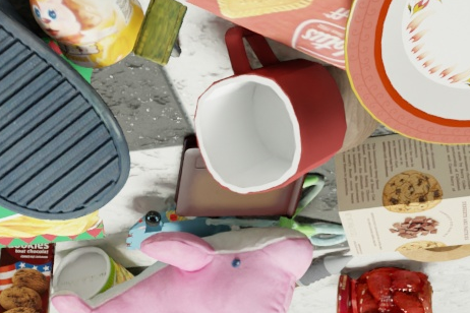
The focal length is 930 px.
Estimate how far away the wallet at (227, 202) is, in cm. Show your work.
Endpoints: (177, 172), (301, 192)
True span ≈ 11.3 cm
Apparent span = √((301 - 177)² + (192 - 172)²) = 126 px
Depth = focal length × true span / apparent span = 930 × 11.3 / 126 = 83.4 cm
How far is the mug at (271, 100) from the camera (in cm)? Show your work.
Endpoints: (207, 87), (346, 148)
True span ≈ 11.0 cm
Apparent span = √((346 - 207)² + (148 - 87)²) = 152 px
Depth = focal length × true span / apparent span = 930 × 11.0 / 152 = 67.3 cm
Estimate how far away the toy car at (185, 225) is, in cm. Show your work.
Endpoints: (126, 246), (229, 226)
True span ≈ 10.3 cm
Apparent span = √((229 - 126)² + (246 - 226)²) = 105 px
Depth = focal length × true span / apparent span = 930 × 10.3 / 105 = 91.2 cm
